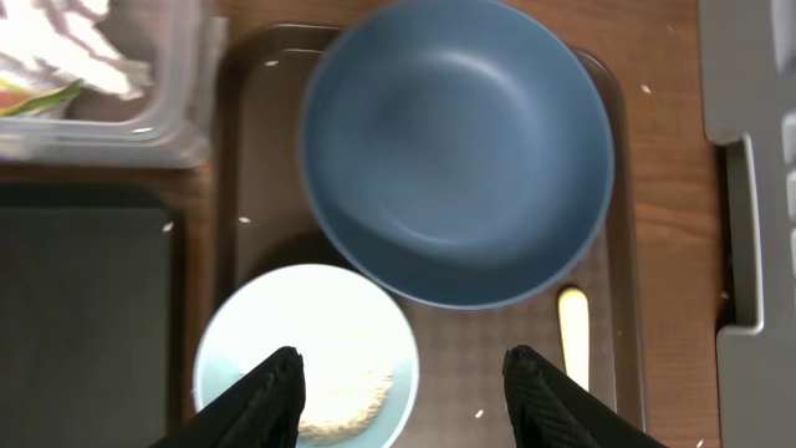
The lateral correction needed for the white bowl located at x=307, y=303 is to the left.
The fingertips would come level with the white bowl after a forward move of 0.142 m.
